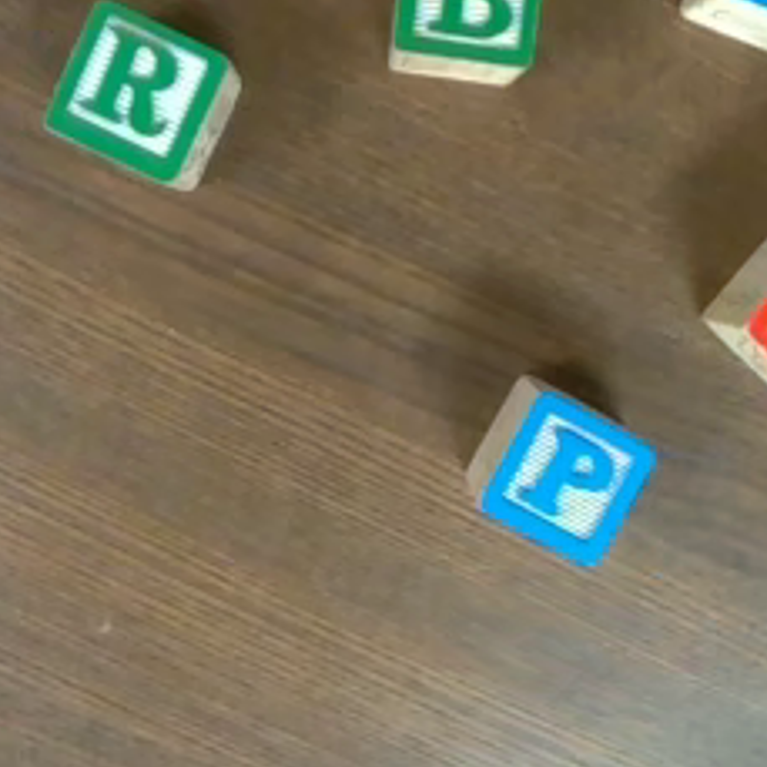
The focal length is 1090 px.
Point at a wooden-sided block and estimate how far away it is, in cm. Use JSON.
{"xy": [149, 92], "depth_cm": 22.7}
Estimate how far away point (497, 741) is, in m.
0.276
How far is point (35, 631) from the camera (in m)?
0.264
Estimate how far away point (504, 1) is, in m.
0.231
